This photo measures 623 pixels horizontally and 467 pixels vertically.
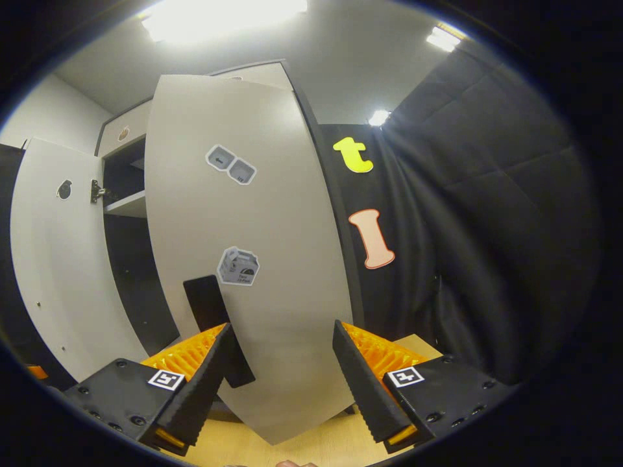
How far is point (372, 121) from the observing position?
133.6 cm

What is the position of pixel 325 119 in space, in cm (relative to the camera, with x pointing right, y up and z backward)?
(13.5, 95.1, -131.4)

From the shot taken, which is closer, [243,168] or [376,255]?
[243,168]

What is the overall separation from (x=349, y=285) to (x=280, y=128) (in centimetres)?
31.0

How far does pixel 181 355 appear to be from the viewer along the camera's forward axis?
8.2cm

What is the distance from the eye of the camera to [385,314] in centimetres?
91.5

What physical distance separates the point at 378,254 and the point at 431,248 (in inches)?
12.32

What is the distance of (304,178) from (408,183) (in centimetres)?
97.7

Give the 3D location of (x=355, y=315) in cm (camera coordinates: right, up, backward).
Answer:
(7.8, -15.6, -32.2)

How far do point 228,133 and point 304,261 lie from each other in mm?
250

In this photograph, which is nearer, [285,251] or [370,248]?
[285,251]

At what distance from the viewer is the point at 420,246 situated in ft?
3.21

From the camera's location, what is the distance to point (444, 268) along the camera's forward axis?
0.89 meters

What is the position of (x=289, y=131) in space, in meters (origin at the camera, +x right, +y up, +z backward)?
(-0.031, 0.192, -0.305)

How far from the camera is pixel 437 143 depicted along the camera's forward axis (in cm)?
76.3

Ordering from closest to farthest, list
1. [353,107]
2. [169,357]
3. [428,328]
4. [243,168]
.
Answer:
[169,357], [243,168], [428,328], [353,107]

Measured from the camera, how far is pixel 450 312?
81.8 centimetres

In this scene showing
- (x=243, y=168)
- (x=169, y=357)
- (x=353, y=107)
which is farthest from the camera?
(x=353, y=107)

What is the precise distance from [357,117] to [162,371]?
176.1 cm

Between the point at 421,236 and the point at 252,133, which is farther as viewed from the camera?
the point at 421,236

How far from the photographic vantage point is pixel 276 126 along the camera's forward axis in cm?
29.8

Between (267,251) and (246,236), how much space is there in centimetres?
3.8

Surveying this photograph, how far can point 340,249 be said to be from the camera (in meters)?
0.32
